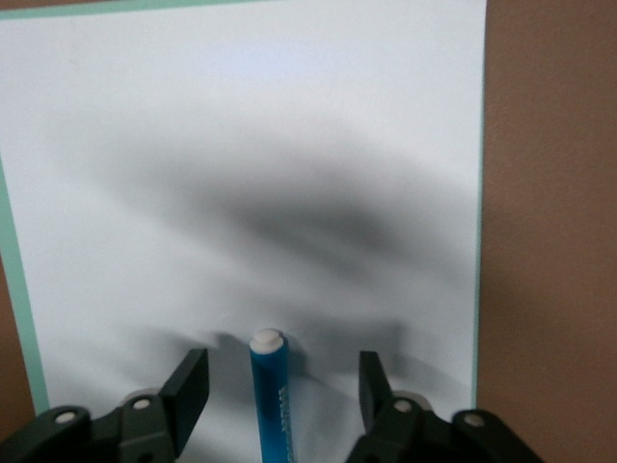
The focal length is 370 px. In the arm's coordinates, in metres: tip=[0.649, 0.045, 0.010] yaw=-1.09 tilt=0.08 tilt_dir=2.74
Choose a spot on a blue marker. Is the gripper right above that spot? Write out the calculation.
Blue marker: at (272, 395)
Going straight down, the gripper lands at: (287, 365)
Offset right in the image ≈ -0.007 m
Offset up in the image ≈ -0.013 m
Image right, in the arm's axes = (cos(yaw), sin(yaw)) = (cos(-1.09), sin(-1.09)) = (0.462, -0.887)
Image up, in the arm's axes = (-sin(yaw), cos(yaw)) = (0.887, 0.462)
Move = offset right × image right + offset up × image up = -0.007 × (0.462, -0.887) + (-0.013) × (0.887, 0.462) = (-0.015, 0.000) m
New position = tip + move = (0.649, 0.045) + (-0.015, 0.000) = (0.634, 0.045) m
Length of the move = √((-0.015)² + 0.000²) = 0.015 m
Lined up (within 0.02 m)? 0.015 < 0.02, so yes
